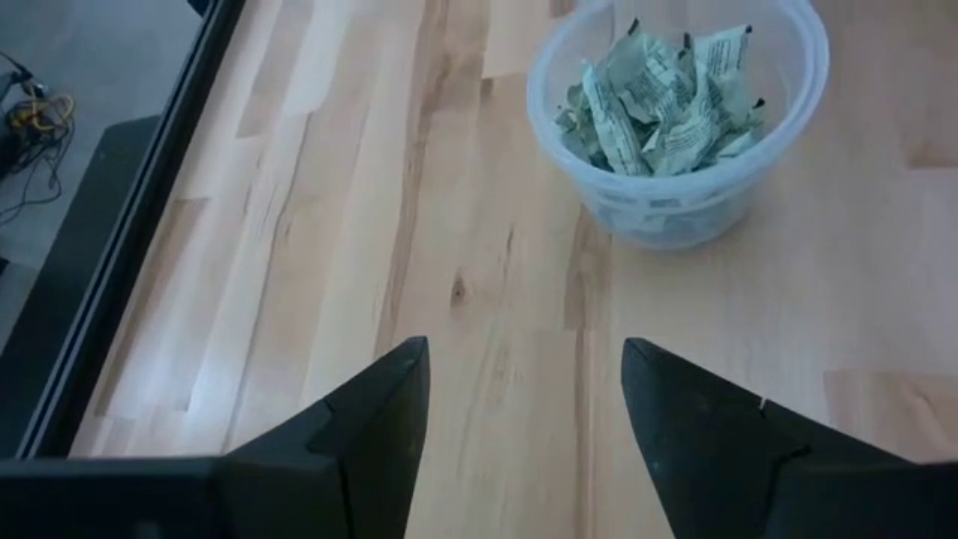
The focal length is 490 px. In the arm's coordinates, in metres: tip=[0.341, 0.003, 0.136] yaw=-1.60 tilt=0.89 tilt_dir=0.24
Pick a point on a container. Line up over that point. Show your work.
Container: pixel (669, 211)
Where the gripper would land: (594, 448)
Offset right in the picture ~ 0.043 m
Offset up in the picture ~ 0.072 m
Picture right, in the arm's axes = (cos(yaw), sin(yaw)) = (cos(-1.60), sin(-1.60)) = (-0.029, -1.000)
Picture up, in the arm's axes = (-sin(yaw), cos(yaw)) = (1.000, -0.029)
Move = offset right * picture right + offset up * picture up = 0.043 * (-0.029, -1.000) + 0.072 * (1.000, -0.029) = (0.071, -0.045) m
New position = tip + move = (0.341, 0.003) + (0.071, -0.045) = (0.412, -0.042) m
Length of the move = sqrt(0.071**2 + (-0.045)**2) = 0.084 m
Lined up to begin with (within 0.02 m)? 0.084 >= 0.02, so no
